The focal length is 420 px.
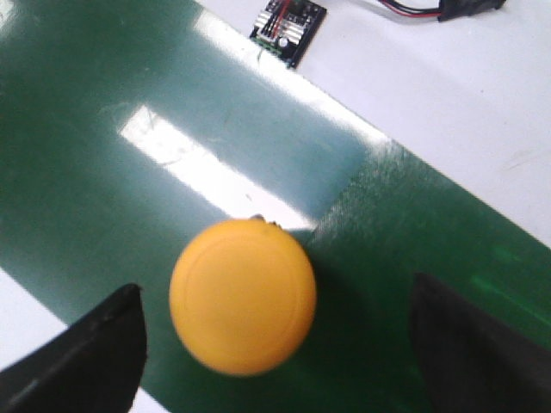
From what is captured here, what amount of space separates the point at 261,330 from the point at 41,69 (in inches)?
6.59

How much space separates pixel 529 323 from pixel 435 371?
9.8 centimetres

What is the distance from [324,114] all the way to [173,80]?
0.230ft

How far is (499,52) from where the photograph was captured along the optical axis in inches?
10.19

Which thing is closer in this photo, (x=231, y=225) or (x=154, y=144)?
(x=231, y=225)

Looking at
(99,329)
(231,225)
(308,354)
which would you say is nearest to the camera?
(99,329)

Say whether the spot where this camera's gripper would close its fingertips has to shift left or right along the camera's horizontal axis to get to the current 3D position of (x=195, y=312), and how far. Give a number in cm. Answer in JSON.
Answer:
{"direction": "left", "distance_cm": 2.2}

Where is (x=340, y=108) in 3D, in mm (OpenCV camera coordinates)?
(30, -39, 187)

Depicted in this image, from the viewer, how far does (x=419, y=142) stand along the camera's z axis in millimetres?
252

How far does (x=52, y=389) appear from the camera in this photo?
0.227 feet

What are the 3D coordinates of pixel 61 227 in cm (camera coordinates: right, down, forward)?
(-9.3, 1.4, 18.9)

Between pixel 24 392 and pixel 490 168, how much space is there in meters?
0.250

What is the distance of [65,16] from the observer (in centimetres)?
20.1

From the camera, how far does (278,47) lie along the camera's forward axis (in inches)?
10.05

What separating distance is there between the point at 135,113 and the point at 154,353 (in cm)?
10.5

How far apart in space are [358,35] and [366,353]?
18.5cm

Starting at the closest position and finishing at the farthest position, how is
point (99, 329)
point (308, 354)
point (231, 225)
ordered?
point (99, 329)
point (231, 225)
point (308, 354)

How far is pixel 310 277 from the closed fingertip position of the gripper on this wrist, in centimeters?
1.3

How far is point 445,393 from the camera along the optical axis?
0.311 ft

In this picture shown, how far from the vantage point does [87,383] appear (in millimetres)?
82

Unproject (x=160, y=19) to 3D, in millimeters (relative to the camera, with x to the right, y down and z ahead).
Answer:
(-52, -82, 197)

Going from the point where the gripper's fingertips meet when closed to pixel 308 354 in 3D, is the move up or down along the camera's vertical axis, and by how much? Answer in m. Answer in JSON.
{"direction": "down", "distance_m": 0.034}

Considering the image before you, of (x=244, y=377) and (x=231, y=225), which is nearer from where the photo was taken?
(x=231, y=225)

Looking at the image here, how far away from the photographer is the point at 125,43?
19.7 centimetres

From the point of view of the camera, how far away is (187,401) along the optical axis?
0.177 metres

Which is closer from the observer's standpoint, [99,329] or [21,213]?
[99,329]

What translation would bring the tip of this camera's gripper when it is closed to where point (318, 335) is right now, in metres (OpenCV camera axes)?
(0.016, 0.026, 0.060)
